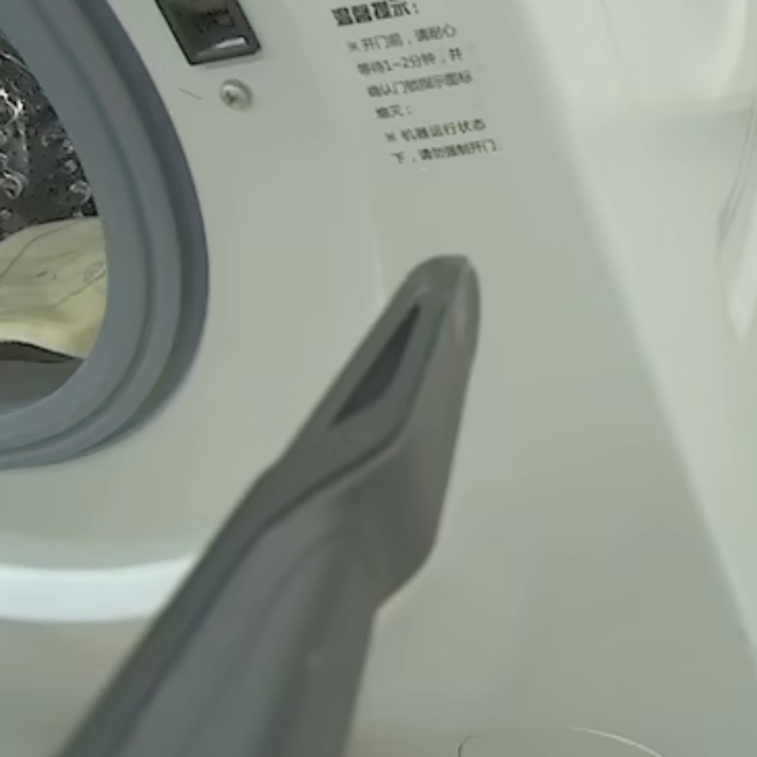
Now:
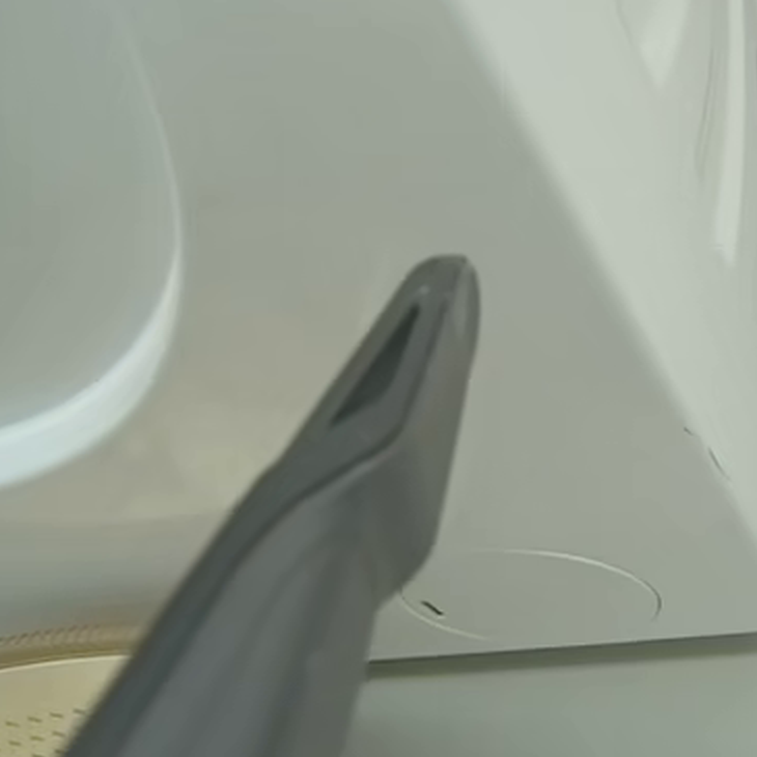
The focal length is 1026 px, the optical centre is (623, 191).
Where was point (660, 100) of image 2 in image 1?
[743, 350]
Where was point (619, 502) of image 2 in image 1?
[672, 695]
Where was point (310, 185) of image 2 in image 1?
[484, 412]
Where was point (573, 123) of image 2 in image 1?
[688, 382]
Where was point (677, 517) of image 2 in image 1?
[721, 714]
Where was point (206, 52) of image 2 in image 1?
hidden
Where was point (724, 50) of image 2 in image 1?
out of view
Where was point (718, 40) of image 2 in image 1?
out of view
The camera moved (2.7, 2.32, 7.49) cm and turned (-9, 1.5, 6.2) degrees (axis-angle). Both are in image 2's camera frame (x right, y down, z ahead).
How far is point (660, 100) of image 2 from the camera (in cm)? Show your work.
In image 1: (743, 350)
Lens distortion: small
With the camera's turn undone = (743, 350) rotated by (9, -1.5, -6.2) degrees = (722, 175)
Disparity in y = 175 - 100 = 75 px
Pixels from centre = 175 - 191 = -16 px
Depth = (focal length * move down - pixels from centre * move ahead) / disparity = (1026 * 2.32 - (-16) * 7.49) / 75 = (2380.32 - (-119.84)) / 75 = 2500.16 / 75 = 33.3 cm
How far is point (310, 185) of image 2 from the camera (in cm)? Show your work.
In image 1: (484, 412)
Lens distortion: small
With the camera's turn undone = (484, 412) rotated by (9, -1.5, -6.2) degrees = (476, 263)
Disparity in x = 476 - 310 = 166 px
Pixels from centre = 476 - 623 = -147 px
Depth = (focal length * move right - pixels from centre * move ahead) / disparity = (1026 * 2.7 - (-147) * 7.49) / 166 = (2770.2 - (-1101.03)) / 166 = 3871.23 / 166 = 23.3 cm
